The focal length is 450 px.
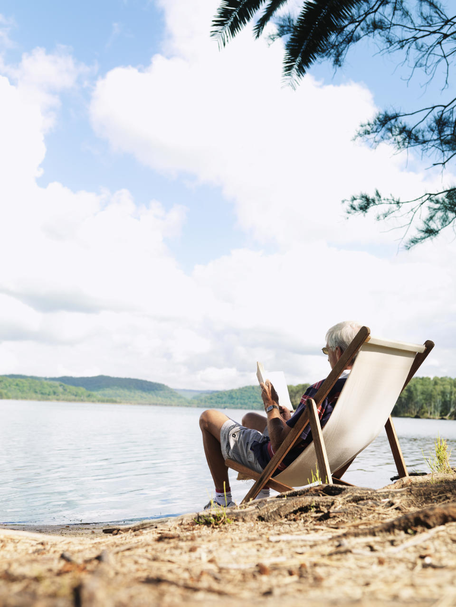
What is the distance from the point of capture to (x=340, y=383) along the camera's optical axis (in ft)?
9.69

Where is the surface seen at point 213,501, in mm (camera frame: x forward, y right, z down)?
(3201, -100, 1411)

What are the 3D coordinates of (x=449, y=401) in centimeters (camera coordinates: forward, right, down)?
(5191, 2562, 1140)

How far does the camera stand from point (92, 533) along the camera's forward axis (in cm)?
317

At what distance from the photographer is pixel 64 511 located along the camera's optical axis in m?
4.59

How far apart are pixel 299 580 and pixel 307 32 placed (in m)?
4.90

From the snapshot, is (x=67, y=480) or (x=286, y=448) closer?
(x=286, y=448)

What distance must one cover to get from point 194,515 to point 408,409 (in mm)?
57594

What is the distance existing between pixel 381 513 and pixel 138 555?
1.05 meters

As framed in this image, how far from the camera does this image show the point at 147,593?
102 centimetres

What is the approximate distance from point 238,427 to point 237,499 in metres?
2.01

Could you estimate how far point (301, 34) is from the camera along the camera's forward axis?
4.60 meters

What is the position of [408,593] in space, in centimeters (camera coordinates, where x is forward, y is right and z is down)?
(101, 40, 65)

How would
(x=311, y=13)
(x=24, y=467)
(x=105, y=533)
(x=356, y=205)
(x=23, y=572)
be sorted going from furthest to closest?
(x=24, y=467) → (x=356, y=205) → (x=311, y=13) → (x=105, y=533) → (x=23, y=572)

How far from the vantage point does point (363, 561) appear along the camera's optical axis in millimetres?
1275

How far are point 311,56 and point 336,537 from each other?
475 cm

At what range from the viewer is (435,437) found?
16.8 meters

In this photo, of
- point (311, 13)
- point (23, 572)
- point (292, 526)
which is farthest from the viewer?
point (311, 13)

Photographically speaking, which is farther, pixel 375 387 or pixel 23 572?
pixel 375 387

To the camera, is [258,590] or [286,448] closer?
[258,590]

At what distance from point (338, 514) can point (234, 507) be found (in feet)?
1.75

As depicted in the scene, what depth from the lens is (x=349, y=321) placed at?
9.87ft

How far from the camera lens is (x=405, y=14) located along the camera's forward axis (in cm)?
496
